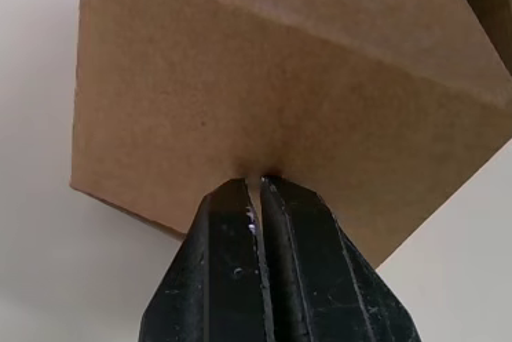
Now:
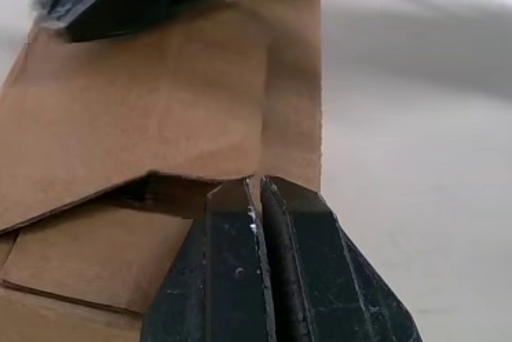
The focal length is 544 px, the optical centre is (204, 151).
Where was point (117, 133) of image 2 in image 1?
moved
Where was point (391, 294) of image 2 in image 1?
on the gripper
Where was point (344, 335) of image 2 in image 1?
on the gripper
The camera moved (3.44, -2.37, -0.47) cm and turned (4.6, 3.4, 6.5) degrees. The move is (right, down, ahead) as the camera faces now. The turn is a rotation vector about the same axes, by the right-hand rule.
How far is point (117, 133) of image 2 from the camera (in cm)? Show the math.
In image 1: it moved, so can't triangulate
Depth ~ 10.5 cm
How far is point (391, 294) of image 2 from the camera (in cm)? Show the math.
In image 1: it moves with the camera, so can't triangulate
Depth ~ 6.7 cm
